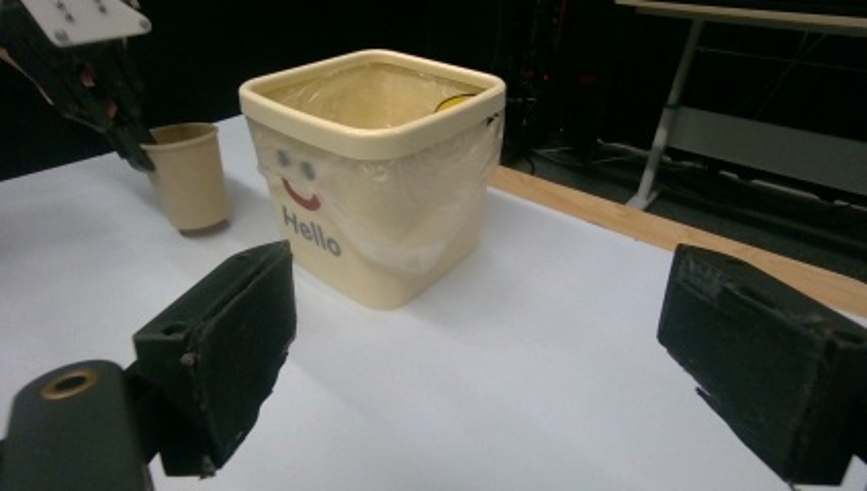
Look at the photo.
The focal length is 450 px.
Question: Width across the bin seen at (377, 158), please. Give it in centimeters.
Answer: Close to 18.6 centimeters.

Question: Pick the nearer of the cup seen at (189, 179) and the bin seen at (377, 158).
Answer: The bin, I think.

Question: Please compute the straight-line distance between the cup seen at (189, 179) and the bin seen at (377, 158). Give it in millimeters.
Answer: About 216 millimeters apart.

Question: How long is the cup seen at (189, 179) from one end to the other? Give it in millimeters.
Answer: It's about 99 millimeters long.

